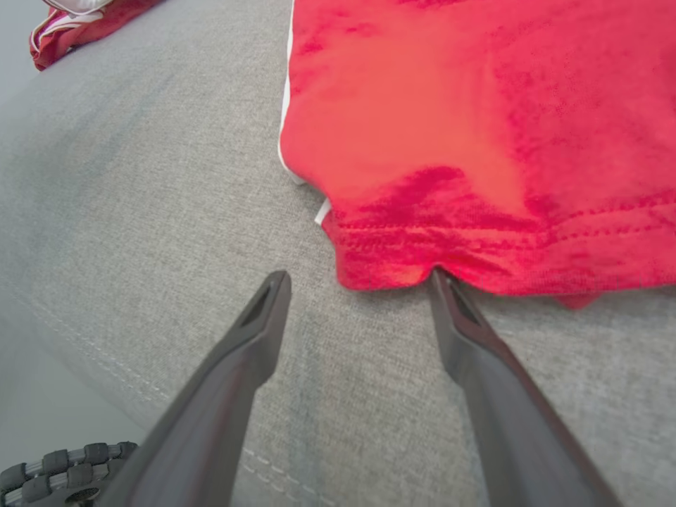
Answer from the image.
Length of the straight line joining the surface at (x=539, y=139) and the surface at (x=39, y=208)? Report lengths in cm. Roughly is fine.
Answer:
Approx. 28 centimeters
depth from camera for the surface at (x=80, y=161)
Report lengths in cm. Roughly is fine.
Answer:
Approx. 22 centimeters
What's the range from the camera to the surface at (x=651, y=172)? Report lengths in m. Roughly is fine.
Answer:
Approx. 0.07 meters
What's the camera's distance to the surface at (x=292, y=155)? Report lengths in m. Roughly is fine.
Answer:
Approx. 0.12 meters
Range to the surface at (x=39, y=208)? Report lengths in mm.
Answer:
Approx. 219 millimeters
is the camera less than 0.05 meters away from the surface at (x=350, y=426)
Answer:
Nope
